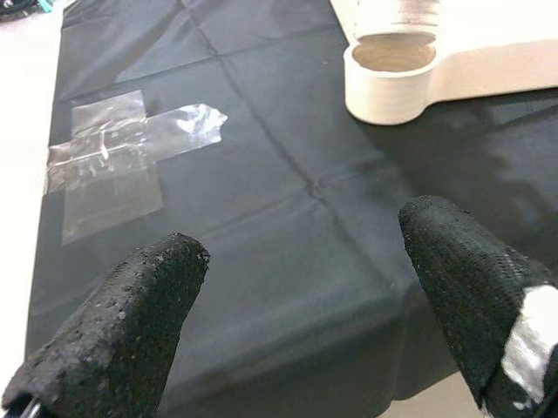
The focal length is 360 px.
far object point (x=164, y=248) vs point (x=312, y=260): Point (x=312, y=260).
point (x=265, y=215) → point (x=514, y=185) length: 13.5 centimetres.
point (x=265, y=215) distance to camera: 19.6 centimetres.
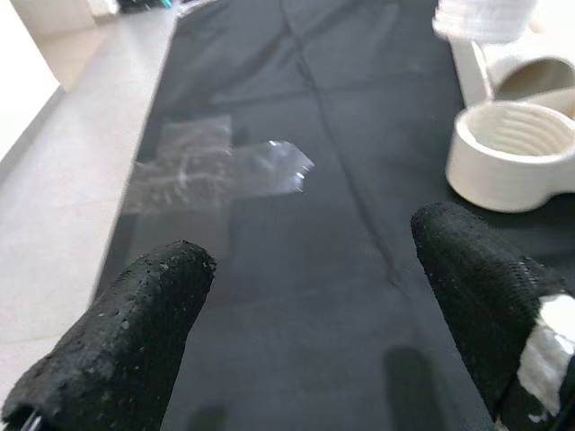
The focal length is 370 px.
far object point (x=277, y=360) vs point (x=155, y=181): Point (x=155, y=181).
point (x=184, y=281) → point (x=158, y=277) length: 1.0 centimetres.
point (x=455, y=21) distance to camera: 18.5 centimetres.
